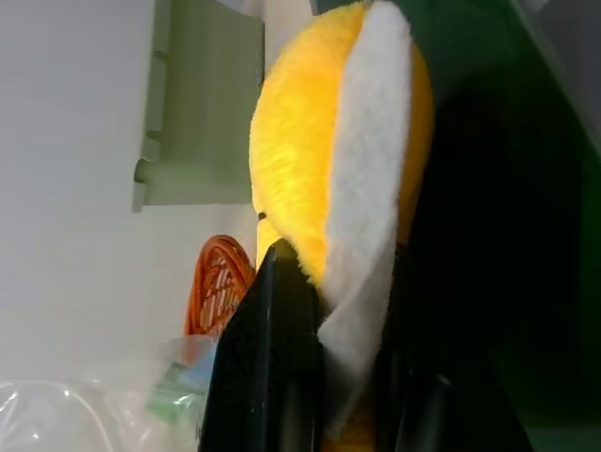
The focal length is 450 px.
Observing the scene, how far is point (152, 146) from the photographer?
1.453 feet

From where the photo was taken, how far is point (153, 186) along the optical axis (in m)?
0.478

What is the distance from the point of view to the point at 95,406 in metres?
0.301

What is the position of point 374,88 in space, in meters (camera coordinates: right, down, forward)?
(0.011, -0.021, 0.067)

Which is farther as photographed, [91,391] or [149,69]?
[149,69]

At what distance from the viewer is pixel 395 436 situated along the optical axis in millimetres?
61

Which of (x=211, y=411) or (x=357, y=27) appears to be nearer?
(x=211, y=411)

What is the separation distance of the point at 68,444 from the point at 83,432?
0.012 m

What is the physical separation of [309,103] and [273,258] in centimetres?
2.7

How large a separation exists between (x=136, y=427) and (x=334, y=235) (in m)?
0.288

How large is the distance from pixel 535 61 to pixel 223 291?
1.286 ft

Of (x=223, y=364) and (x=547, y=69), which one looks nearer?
(x=223, y=364)

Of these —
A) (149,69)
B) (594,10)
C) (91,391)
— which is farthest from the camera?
(149,69)

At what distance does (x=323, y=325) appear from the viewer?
62 millimetres

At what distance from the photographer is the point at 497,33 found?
0.103 metres

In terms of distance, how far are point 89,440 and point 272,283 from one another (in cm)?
29.2

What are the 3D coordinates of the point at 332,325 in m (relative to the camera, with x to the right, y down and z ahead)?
(0.004, 0.014, 0.061)

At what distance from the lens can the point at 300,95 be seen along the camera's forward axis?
0.078 metres

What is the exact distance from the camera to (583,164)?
8.0cm

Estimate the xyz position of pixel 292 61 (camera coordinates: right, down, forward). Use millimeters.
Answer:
(-2, -31, 84)

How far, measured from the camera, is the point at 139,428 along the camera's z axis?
29.5 cm

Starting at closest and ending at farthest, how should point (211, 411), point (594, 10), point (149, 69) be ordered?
1. point (211, 411)
2. point (594, 10)
3. point (149, 69)
